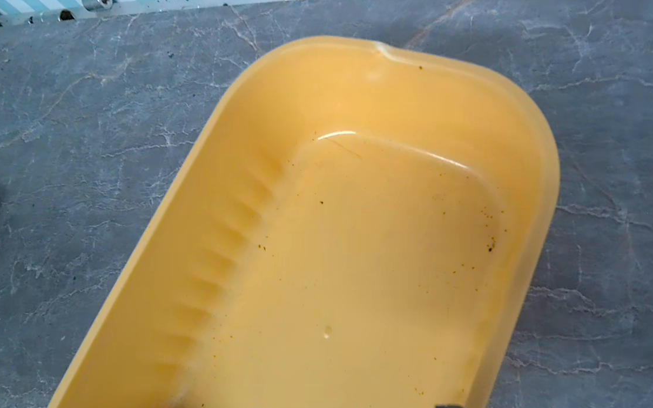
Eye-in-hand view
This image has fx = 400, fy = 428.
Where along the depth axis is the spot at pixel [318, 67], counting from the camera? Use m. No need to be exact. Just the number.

0.22

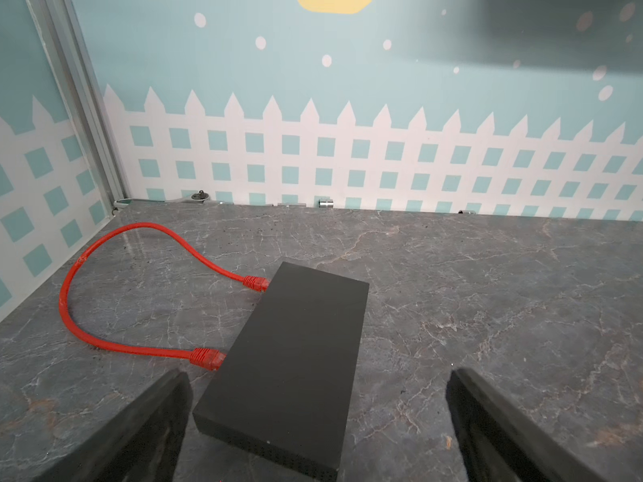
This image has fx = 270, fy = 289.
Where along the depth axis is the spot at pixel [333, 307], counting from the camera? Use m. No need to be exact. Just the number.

0.26

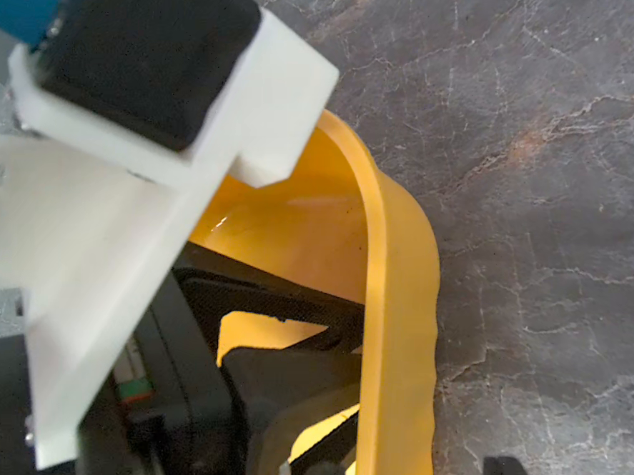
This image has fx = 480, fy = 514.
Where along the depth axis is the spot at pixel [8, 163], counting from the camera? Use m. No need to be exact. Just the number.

0.11

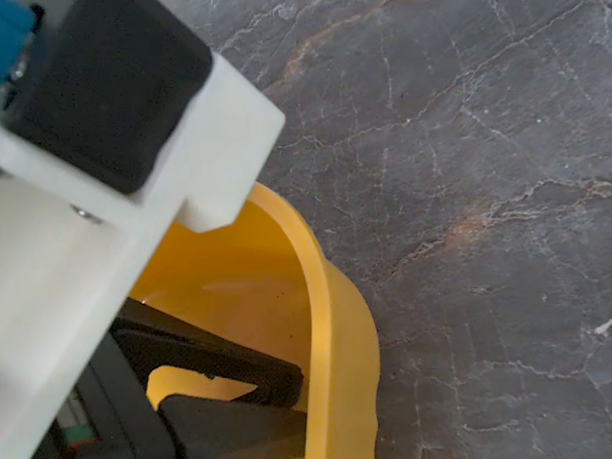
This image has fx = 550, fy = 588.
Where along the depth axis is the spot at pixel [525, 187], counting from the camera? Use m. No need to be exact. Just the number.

0.19

